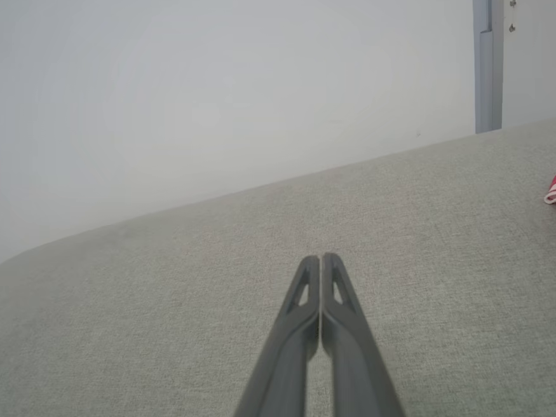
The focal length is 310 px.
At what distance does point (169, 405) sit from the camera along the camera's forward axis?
220mm

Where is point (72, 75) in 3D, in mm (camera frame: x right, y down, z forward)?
(-382, -248, 617)

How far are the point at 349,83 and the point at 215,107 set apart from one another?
0.260 meters

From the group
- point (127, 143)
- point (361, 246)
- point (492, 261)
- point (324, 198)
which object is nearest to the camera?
point (492, 261)

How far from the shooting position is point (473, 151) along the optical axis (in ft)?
1.162

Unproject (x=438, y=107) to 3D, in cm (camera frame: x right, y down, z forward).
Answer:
(30.4, -19.3, 56.3)

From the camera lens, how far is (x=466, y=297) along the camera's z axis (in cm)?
19.6

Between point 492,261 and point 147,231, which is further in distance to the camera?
point 147,231

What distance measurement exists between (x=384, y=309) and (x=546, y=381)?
96 mm

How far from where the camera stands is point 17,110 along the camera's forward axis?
0.664m

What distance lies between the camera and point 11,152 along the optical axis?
0.712 meters

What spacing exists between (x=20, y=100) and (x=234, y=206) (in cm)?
53.6

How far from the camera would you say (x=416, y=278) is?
0.222m

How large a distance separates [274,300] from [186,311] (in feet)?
0.275

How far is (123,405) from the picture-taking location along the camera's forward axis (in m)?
0.234

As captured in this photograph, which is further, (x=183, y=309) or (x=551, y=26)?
(x=551, y=26)

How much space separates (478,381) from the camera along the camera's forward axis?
0.518 feet

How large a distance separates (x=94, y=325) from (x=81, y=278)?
124 mm

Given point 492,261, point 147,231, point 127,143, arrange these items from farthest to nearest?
point 127,143, point 147,231, point 492,261

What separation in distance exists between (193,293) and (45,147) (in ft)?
1.990

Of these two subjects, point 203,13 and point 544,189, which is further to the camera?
point 203,13

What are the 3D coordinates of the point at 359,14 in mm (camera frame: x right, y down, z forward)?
(137, -325, 508)

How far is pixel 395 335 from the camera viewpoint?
0.195 m
